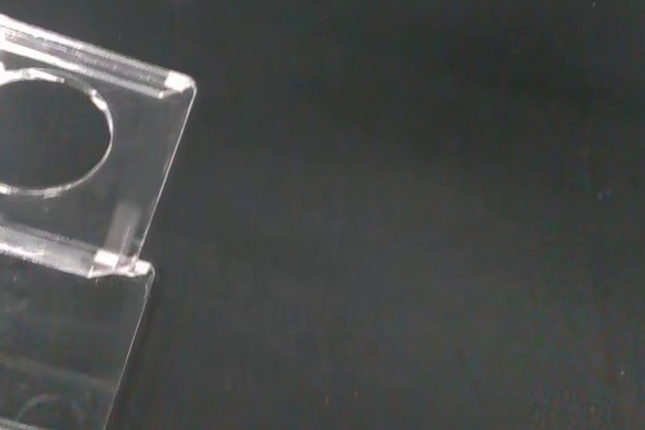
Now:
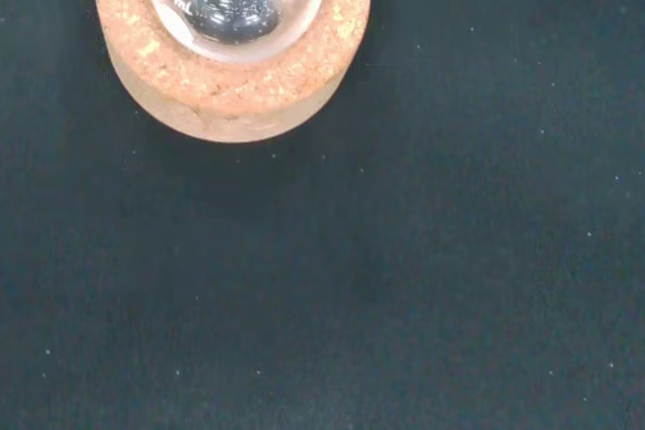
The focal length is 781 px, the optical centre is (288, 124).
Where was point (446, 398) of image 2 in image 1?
out of view
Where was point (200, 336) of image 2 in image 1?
out of view
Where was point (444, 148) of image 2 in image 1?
out of view
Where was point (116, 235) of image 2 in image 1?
out of view
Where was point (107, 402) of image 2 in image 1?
out of view
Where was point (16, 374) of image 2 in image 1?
out of view
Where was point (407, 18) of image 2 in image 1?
out of view
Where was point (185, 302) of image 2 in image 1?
out of view
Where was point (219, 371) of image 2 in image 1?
out of view
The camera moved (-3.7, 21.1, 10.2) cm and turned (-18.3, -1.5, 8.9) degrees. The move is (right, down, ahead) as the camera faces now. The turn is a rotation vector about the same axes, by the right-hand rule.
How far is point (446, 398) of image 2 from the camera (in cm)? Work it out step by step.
Same point in image 1: out of view, so can't triangulate
Depth by eye ≈ 22.0 cm
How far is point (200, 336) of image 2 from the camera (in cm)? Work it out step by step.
Same point in image 1: out of view, so can't triangulate
Depth by eye ≈ 21.7 cm
